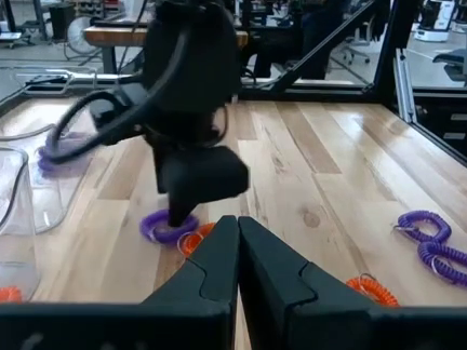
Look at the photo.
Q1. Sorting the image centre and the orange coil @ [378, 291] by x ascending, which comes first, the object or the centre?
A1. the centre

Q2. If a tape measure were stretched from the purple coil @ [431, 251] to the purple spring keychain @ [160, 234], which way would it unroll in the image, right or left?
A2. left

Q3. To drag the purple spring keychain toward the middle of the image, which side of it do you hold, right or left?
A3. right

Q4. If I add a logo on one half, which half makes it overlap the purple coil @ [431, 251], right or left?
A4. right

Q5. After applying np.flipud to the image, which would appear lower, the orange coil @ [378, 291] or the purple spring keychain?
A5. the purple spring keychain

